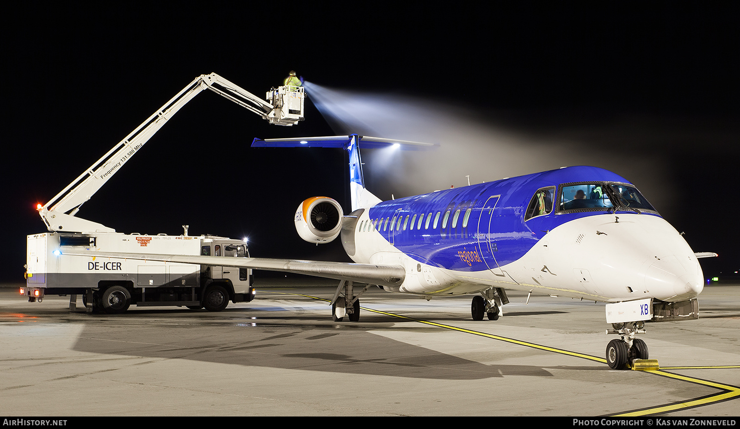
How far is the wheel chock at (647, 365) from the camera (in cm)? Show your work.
Endpoints: (631, 365), (659, 366)
Physical size ≈ 36.4 cm
Size in pixels = sqrt((659 - 631)^2 + (366 - 365)^2) = 28 px
Focal length ≈ 650 px
Depth = focal length * physical size / size in pixels = 650 * 36.4 / 28 = 845.0 cm
